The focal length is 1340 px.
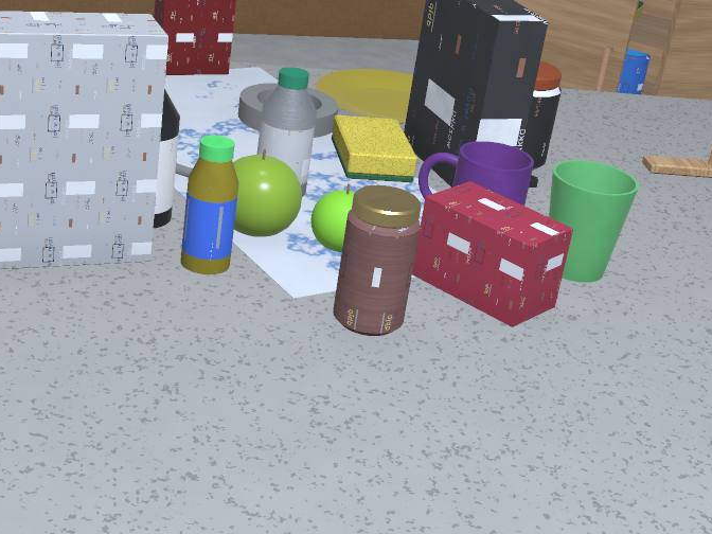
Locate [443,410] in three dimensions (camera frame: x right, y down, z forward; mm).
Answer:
(68, 112, 1046)

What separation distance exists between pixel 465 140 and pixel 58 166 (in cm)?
47.2

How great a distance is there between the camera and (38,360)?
102.7cm

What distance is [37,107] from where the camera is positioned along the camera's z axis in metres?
1.092

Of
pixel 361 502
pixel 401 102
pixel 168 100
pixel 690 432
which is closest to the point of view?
pixel 361 502

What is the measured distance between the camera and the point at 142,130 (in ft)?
3.729

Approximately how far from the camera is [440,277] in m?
1.226

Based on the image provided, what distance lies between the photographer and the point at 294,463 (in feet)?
3.132

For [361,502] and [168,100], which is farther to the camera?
[168,100]

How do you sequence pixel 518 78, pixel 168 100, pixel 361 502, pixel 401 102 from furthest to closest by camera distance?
1. pixel 401 102
2. pixel 518 78
3. pixel 168 100
4. pixel 361 502

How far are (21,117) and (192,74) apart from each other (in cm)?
58.4

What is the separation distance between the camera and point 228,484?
92.1 cm

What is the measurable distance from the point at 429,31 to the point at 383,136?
0.414 feet

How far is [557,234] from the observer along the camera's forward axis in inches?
46.35

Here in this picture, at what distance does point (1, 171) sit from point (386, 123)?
531 millimetres

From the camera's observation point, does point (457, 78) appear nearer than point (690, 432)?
No

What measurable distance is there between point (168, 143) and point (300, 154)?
6.37 inches

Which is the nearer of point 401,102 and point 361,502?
point 361,502

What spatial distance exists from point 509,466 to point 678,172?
0.699m

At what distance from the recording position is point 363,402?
1041 millimetres

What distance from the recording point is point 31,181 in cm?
112.0

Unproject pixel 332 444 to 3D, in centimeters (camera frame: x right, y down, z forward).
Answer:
(-1.7, 13.0, 98.3)

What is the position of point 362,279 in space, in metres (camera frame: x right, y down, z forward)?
(0.006, 0.010, 1.107)
